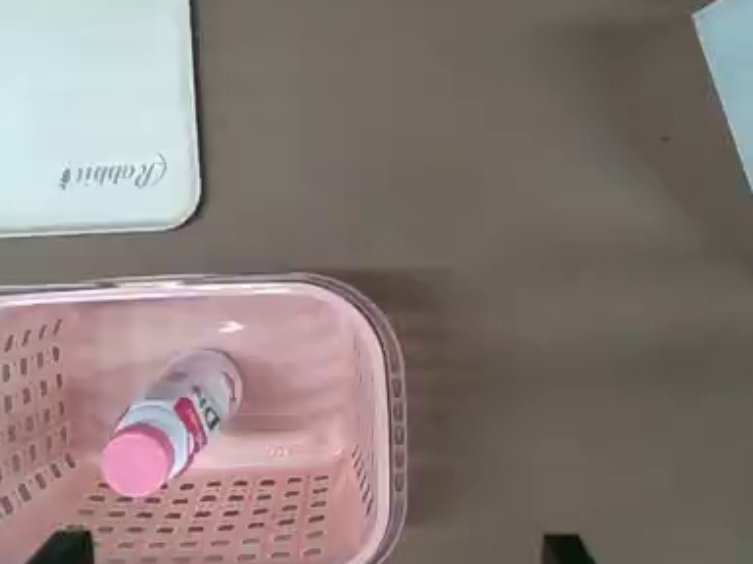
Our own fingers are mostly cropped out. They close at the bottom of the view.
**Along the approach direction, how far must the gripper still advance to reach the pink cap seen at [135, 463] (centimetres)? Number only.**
26.7

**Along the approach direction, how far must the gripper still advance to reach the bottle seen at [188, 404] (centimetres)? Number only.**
32.5

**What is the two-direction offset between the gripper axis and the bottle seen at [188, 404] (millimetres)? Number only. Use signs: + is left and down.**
109, 59

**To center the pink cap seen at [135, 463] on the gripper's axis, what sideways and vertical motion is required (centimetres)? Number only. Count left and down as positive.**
12.6, 7.8

